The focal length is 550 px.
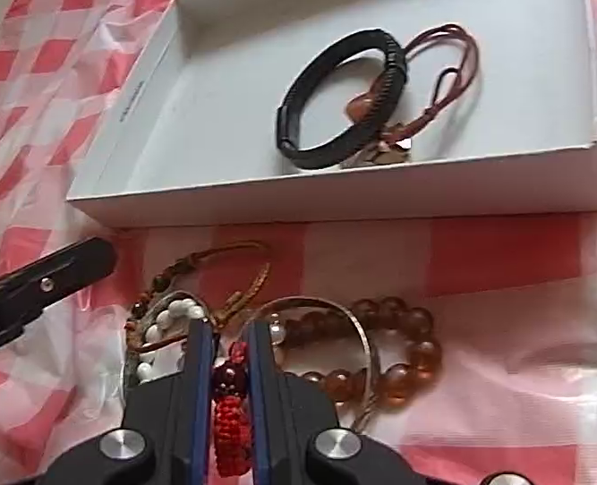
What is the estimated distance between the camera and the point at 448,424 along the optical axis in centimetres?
16.1

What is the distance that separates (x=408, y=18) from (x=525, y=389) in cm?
19.3

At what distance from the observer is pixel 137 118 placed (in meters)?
0.358

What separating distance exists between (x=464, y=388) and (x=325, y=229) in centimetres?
9.3

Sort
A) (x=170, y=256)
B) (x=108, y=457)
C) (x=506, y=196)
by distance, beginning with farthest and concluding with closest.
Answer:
(x=170, y=256), (x=506, y=196), (x=108, y=457)

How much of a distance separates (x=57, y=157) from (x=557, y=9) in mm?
358

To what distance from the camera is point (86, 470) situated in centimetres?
6.6

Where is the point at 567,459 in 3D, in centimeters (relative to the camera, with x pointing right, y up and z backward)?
(7.6, -6.1, -13.2)

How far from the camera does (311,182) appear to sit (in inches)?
8.07

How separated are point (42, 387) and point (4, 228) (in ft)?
0.535

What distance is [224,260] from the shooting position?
259 mm

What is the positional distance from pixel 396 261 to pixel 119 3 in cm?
53.9

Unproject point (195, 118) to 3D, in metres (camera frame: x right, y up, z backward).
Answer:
(-0.065, 0.079, -0.341)

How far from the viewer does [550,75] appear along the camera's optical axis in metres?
0.198

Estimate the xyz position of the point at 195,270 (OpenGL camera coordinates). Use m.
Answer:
(-0.050, -0.014, -0.267)

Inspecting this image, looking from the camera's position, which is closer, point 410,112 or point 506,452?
point 506,452

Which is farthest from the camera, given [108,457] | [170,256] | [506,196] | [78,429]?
[170,256]

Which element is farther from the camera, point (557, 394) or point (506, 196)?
point (506, 196)

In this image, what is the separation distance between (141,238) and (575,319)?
0.237m

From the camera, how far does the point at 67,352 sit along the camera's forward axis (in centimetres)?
29.4

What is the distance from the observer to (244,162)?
28.7 centimetres

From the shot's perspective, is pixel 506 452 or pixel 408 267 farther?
pixel 408 267

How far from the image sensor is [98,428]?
0.228m
